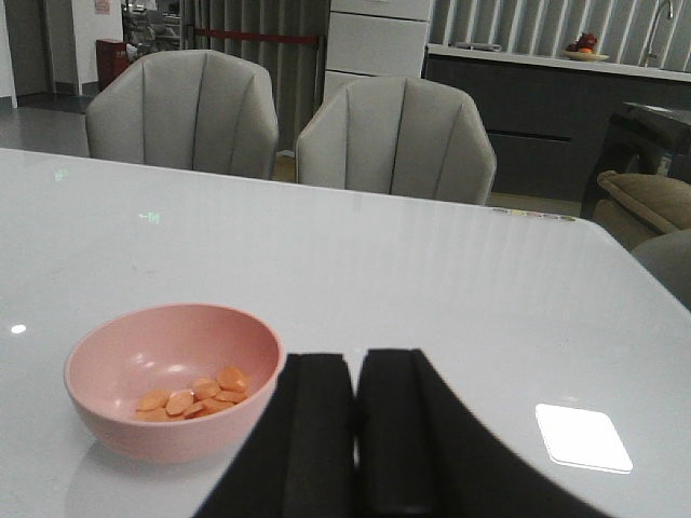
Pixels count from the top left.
Quick one: depth of point (472, 502)?
(a) 7.0 cm
(b) 4.5 cm
=> (a)
Let me know the depth of point (555, 438).
(a) 322.6 cm
(b) 79.7 cm
(c) 160.4 cm
(d) 39.6 cm
=> (d)
I want to know how far point (415, 461) is from the camera.
(a) 12.8 cm
(b) 4.1 cm
(c) 8.8 cm
(d) 6.0 cm
=> (c)
please estimate depth for point (523, 230)
(a) 159.9 cm
(b) 81.3 cm
=> (b)
From the camera, how far is point (134, 155)?
(a) 42.3 cm
(b) 136.3 cm
(c) 75.9 cm
=> (b)
Tell me the distance between point (258, 76) and point (134, 155).
(a) 19.3 cm
(b) 9.9 cm
(c) 37.6 cm
=> (c)
Tell me the distance from the viewpoint to point (258, 76).
(a) 135.4 cm
(b) 212.8 cm
=> (a)
